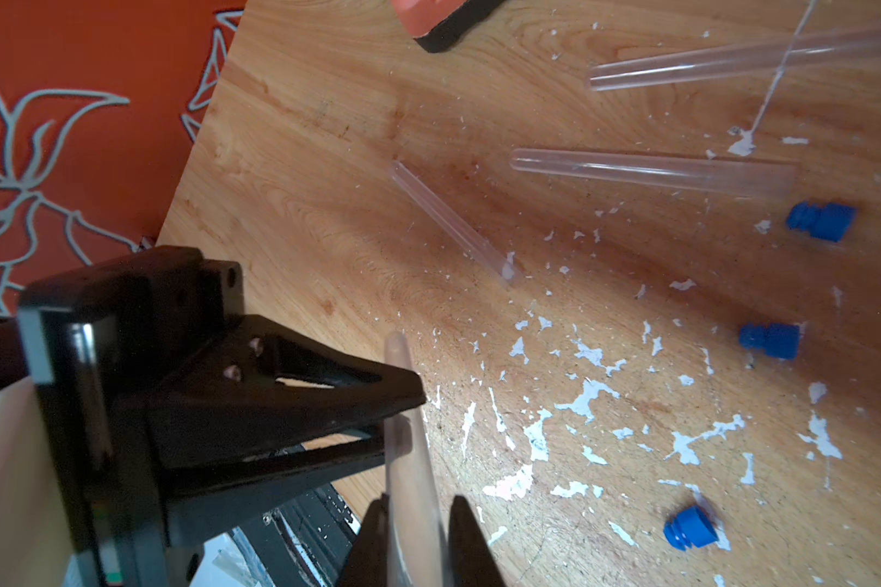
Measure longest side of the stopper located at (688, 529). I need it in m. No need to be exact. 0.02m or so.
